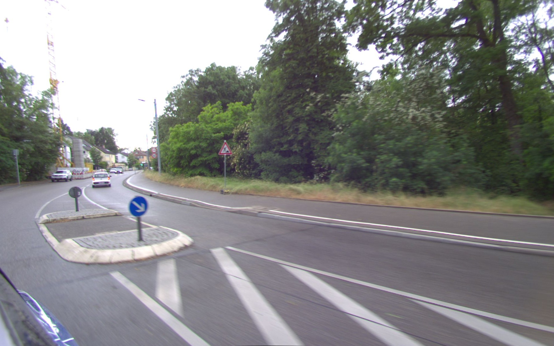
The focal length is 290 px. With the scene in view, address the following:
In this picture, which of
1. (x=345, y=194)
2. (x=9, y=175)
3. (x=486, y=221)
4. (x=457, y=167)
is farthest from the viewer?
(x=9, y=175)

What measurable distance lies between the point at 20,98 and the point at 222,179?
2988 centimetres

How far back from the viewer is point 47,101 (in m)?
44.5

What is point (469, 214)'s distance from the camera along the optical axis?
27.8 ft

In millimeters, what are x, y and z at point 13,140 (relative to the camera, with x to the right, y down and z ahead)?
(-32011, -3802, 35510)

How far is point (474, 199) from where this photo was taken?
36.5 feet

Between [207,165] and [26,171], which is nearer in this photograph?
[207,165]

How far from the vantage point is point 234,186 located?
60.4 ft

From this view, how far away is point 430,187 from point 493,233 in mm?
6235

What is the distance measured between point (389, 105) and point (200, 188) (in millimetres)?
13051

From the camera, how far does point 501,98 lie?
17.3 m

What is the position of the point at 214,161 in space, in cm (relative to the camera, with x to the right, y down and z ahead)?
(-504, -90, 2496)

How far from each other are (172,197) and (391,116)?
1268 cm

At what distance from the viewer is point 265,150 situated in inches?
801

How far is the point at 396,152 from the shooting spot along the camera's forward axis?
1344cm

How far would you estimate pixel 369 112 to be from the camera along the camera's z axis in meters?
13.6

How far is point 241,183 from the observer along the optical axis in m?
19.7

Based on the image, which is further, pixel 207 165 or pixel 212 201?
pixel 207 165

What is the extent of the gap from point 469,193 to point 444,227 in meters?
5.61

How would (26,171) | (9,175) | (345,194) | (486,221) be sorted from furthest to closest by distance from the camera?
(26,171)
(9,175)
(345,194)
(486,221)

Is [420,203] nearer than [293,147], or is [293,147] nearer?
[420,203]

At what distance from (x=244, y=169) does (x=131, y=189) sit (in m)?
10.2

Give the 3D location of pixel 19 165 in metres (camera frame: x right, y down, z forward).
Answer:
(-31.87, -0.85, 36.22)
